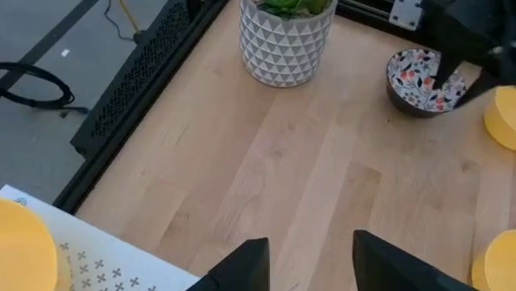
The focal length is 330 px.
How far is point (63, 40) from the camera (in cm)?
163.3
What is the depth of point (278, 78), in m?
0.493
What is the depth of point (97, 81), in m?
1.545
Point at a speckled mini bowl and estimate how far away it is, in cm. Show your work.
Pixel: (423, 102)
Endpoints: (392, 56), (448, 110)
Size in the image = sqrt((448 - 392)**2 + (110 - 56)**2) = 78 px
Actual size ~ 11.9 cm
Depth = focal length * actual size / size in the image = 330 * 11.9 / 78 = 50.3 cm
